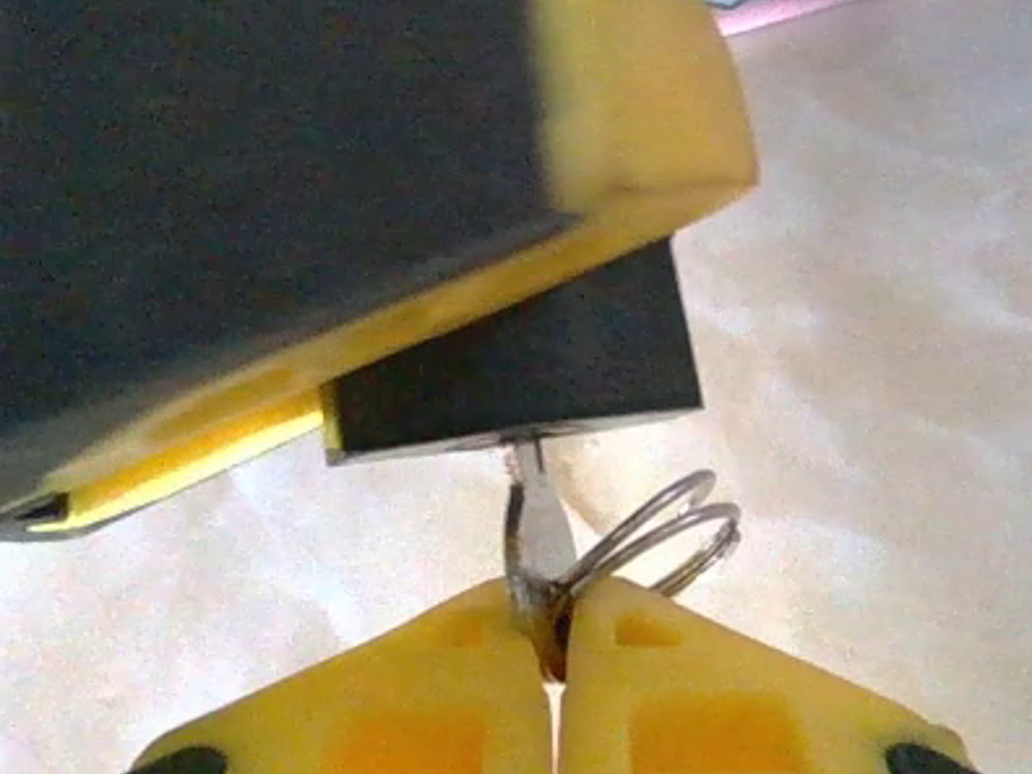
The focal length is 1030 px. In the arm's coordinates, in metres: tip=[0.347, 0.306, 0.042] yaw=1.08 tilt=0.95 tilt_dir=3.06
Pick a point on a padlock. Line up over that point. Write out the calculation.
Padlock: pixel (517, 366)
Where the gripper would land: (549, 638)
Gap right in the picture ~ 0.008 m (measured in the arm's xy plane; from this camera angle, the point appears left of the landing spot)
Gap up in the picture ~ 0.020 m
Picture right, in the arm's axes = (cos(yaw), sin(yaw)) = (cos(1.08), sin(1.08)) = (0.471, 0.882)
Picture up, in the arm's axes = (-sin(yaw), cos(yaw)) = (-0.882, 0.471)
Move = gap right * picture right + gap up * picture up = 0.008 * (0.471, 0.882) + 0.020 * (-0.882, 0.471) = (-0.014, 0.016) m
New position = tip + move = (0.347, 0.306) + (-0.014, 0.016) = (0.333, 0.322) m
Distance to move = sqrt((-0.014)**2 + 0.016**2) = 0.021 m
Lined up before the move (within 0.02 m)? 0.021 >= 0.02, so no
